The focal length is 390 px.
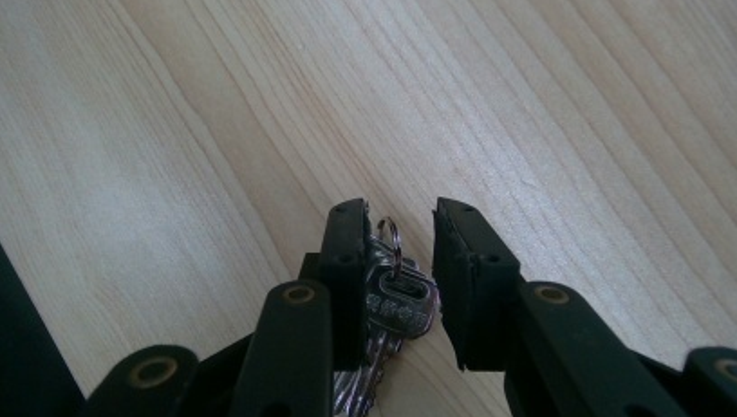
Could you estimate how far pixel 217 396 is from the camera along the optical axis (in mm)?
60

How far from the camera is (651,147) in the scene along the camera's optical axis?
13.0 cm

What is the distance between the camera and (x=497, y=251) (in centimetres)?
7.7

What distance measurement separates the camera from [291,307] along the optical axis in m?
0.067

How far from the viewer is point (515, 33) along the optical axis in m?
0.135

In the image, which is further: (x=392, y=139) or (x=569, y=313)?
(x=392, y=139)

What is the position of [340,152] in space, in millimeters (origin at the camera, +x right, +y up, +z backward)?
(-10, 20, -138)

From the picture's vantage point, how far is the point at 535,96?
0.134m

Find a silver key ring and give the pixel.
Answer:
(389, 237)

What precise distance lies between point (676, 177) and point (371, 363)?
4.58 inches

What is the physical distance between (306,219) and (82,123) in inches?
3.66

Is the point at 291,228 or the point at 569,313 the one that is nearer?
the point at 569,313

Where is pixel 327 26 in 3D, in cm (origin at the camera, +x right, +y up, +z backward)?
(-1.5, 6.5, -14.0)

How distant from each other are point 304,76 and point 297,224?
2.08 inches

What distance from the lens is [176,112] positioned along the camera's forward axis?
143 mm

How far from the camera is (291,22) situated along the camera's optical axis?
0.141m

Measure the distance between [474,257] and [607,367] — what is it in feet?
0.096
